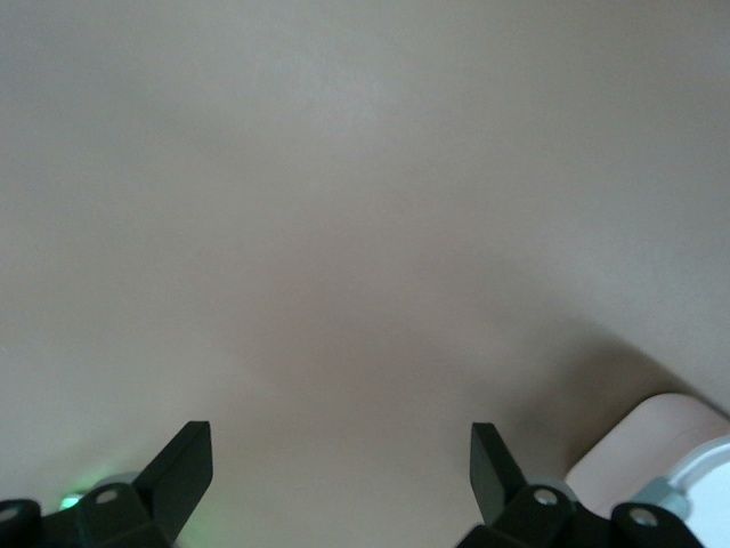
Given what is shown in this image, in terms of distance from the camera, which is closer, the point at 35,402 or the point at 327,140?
the point at 327,140

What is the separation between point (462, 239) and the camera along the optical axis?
49.8 centimetres

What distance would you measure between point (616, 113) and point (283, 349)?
457 mm

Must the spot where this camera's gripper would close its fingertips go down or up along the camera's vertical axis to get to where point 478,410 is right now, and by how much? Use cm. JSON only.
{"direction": "down", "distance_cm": 9.8}

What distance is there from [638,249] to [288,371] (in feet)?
1.411

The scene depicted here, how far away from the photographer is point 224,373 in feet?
1.881

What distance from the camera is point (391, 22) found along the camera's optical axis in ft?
1.509

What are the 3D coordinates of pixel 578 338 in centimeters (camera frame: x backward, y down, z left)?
(-50.5, 6.8, -24.1)

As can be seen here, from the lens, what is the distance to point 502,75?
0.457 meters

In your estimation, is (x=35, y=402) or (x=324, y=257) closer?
(x=324, y=257)

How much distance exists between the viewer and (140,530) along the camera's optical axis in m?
0.088

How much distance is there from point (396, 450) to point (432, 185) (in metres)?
0.333

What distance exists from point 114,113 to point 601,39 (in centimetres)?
54.1

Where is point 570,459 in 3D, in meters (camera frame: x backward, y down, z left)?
(-0.537, 0.221, -0.248)

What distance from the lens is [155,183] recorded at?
20.86 inches

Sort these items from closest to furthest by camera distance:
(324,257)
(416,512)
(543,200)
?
1. (543,200)
2. (324,257)
3. (416,512)

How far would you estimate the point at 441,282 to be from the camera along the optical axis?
51.1 cm

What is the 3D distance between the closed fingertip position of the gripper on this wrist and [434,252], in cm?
36.3

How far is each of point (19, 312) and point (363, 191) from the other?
49.7 cm

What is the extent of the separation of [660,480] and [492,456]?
36.7 cm

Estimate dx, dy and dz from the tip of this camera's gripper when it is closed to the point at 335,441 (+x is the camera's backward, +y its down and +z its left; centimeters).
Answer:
(-40.9, 14.8, 3.2)

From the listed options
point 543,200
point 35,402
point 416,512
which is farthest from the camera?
point 35,402

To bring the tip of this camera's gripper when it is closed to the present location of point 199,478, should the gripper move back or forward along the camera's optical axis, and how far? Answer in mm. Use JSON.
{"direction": "back", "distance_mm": 20}

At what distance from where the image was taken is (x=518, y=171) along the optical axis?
475 mm

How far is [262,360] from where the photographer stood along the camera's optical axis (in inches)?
22.12

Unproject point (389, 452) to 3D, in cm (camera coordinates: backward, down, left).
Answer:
(-56.7, 22.3, -2.7)

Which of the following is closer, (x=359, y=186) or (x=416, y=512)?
(x=359, y=186)
